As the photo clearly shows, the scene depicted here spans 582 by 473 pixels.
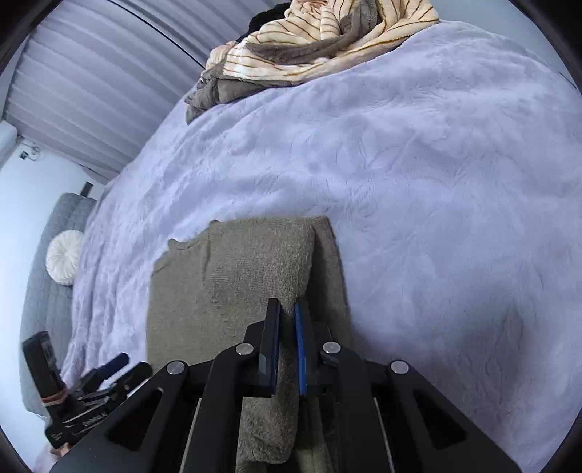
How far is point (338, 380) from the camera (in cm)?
6.3

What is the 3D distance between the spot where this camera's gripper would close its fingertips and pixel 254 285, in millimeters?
28

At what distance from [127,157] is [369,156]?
2.047 metres

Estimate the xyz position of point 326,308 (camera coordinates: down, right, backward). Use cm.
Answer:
(3.9, 2.6, -14.1)

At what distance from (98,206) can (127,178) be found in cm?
36.0

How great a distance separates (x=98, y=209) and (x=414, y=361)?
164.7 cm

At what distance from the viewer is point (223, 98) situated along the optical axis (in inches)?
15.16

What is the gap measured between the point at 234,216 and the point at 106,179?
2.224 m

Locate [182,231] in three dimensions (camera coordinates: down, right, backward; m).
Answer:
(-0.024, -0.150, -0.302)

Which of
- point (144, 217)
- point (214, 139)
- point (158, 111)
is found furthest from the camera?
point (158, 111)

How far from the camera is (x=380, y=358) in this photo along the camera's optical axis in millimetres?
117

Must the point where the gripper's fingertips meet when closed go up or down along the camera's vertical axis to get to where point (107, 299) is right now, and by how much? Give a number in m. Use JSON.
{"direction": "down", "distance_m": 0.130}

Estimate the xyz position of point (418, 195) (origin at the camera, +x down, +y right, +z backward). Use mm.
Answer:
(-34, 87, -127)

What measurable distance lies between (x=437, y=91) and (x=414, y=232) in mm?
122

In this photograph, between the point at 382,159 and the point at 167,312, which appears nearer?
the point at 382,159

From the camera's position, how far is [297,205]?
0.187 meters

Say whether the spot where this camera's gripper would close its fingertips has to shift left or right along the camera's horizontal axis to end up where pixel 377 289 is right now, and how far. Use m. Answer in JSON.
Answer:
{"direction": "right", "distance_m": 0.057}

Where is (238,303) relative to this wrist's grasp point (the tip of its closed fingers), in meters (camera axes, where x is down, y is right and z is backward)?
(0.002, -0.033, -0.019)

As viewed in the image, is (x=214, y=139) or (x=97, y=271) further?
(x=97, y=271)

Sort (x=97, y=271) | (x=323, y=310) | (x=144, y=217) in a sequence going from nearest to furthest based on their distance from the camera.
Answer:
(x=323, y=310), (x=144, y=217), (x=97, y=271)

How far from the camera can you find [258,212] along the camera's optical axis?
8.28 inches

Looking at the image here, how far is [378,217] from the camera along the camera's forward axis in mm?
144

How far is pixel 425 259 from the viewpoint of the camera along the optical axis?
0.384 ft

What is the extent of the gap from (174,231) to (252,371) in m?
0.306

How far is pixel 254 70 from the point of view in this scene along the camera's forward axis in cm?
28.3

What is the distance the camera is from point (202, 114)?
1.518 ft

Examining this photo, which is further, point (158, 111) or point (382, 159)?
point (158, 111)
